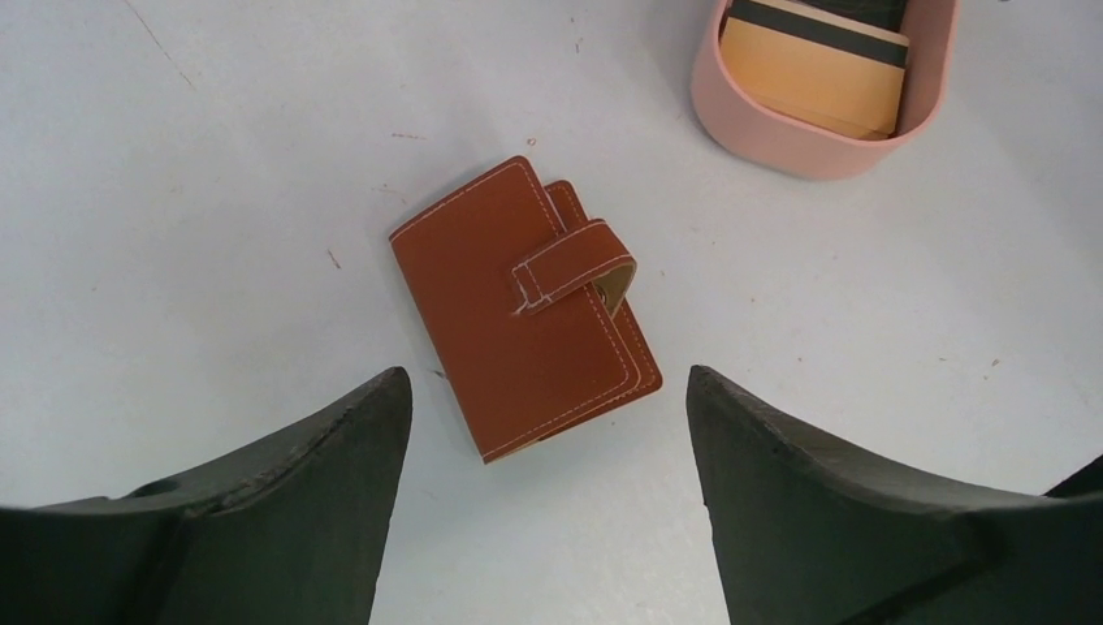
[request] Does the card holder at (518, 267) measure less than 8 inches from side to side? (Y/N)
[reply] Y
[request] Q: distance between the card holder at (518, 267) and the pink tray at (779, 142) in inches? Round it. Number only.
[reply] 5
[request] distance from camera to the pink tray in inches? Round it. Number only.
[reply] 9
